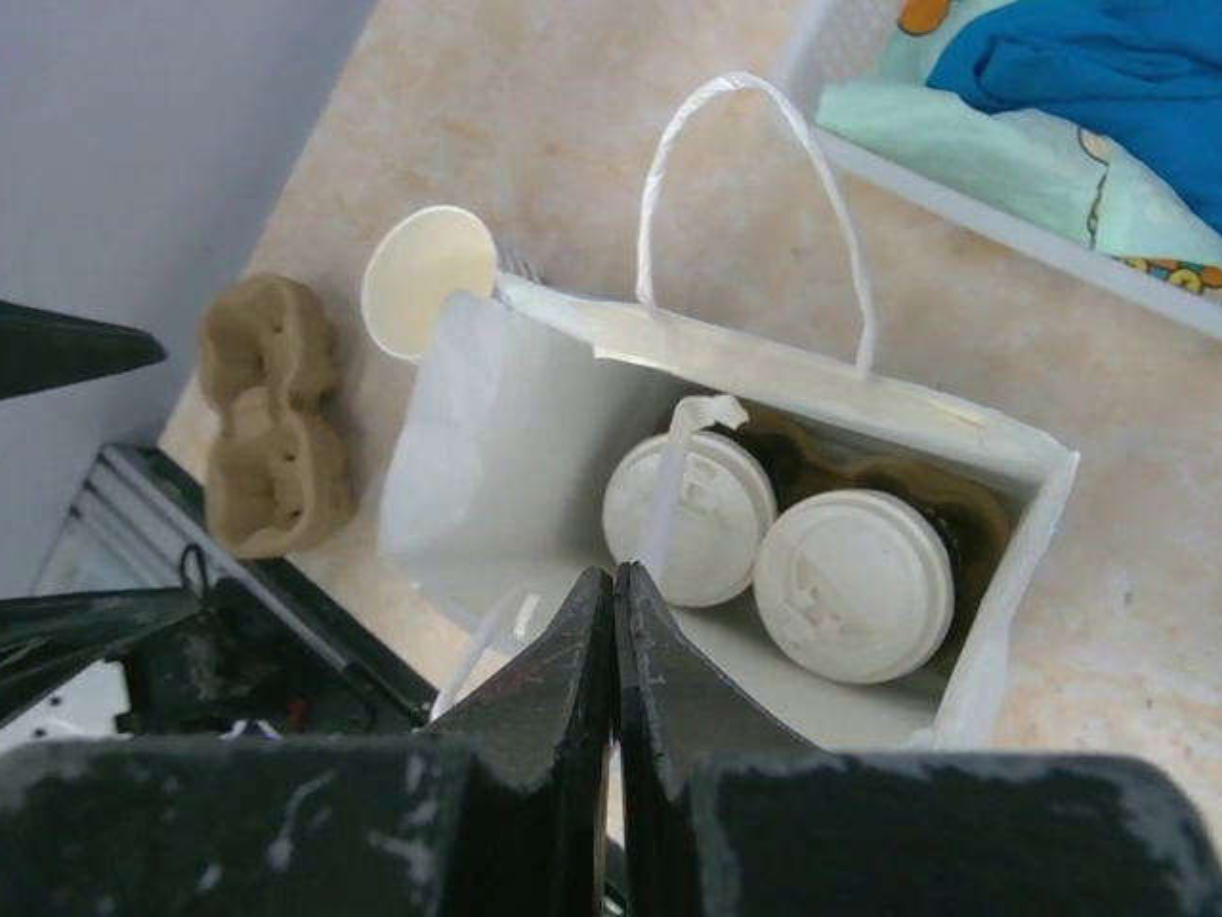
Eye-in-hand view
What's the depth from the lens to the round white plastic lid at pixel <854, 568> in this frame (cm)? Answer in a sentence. From where the picture was taken, the round white plastic lid at pixel <854, 568> is about 37.0 cm away.
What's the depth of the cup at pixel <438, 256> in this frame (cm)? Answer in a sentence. From where the picture was taken, the cup at pixel <438, 256> is about 50.1 cm away.
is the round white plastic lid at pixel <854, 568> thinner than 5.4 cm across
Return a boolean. false
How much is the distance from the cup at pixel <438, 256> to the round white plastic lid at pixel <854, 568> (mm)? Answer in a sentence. Measured in 3D, the distance from the cup at pixel <438, 256> to the round white plastic lid at pixel <854, 568> is 308 mm.
